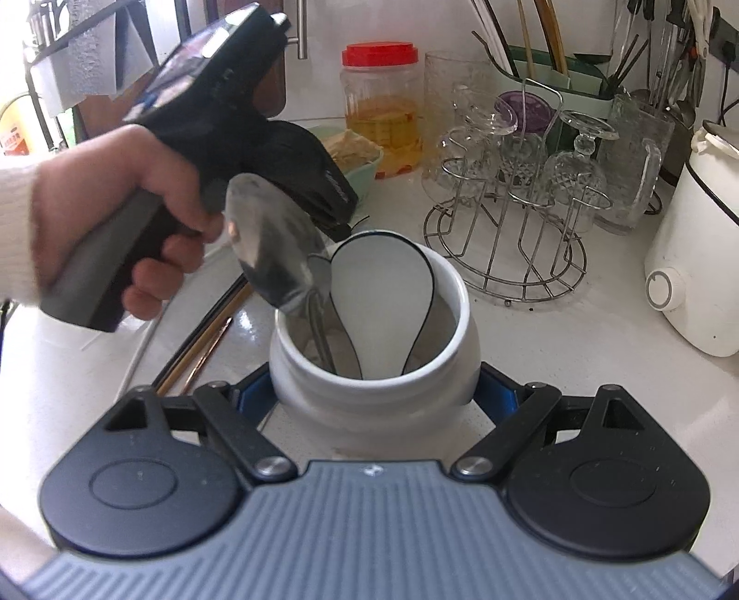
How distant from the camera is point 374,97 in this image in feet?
1.20

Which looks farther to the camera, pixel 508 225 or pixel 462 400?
pixel 508 225

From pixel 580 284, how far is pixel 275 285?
30.0 cm

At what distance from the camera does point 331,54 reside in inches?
15.68

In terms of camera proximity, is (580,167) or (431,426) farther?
(580,167)

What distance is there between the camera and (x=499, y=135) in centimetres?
24.6

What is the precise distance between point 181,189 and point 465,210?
0.990ft

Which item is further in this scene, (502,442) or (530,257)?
(530,257)

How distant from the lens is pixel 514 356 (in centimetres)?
24.0

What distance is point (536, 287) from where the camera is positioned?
0.937 feet

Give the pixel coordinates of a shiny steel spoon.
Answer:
[273, 249]

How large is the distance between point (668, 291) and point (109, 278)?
0.40 metres

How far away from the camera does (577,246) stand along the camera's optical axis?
32.1cm

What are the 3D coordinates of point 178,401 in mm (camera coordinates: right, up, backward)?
(-51, -31, -75)

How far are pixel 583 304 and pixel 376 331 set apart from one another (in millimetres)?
246

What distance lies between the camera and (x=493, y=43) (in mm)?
297

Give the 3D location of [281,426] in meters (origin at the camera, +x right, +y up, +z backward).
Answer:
(-0.062, -0.094, -0.207)

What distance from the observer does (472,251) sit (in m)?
0.32

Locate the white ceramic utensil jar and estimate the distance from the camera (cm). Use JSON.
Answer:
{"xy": [371, 411], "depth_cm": 9.2}
